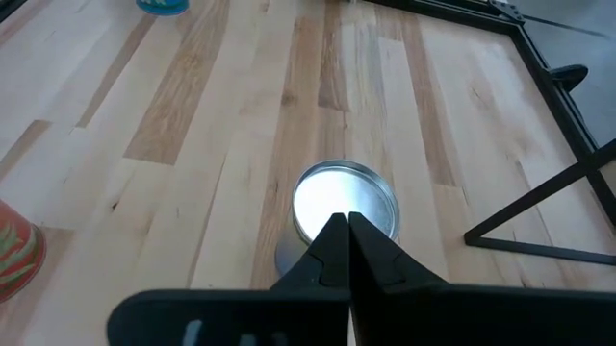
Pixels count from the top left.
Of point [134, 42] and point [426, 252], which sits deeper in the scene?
It's point [134, 42].

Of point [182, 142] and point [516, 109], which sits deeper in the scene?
It's point [516, 109].

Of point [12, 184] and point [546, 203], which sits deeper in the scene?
It's point [546, 203].

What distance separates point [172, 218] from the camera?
The depth is 10.3 inches.

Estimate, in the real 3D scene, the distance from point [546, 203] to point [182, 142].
Just about 16.1 inches.

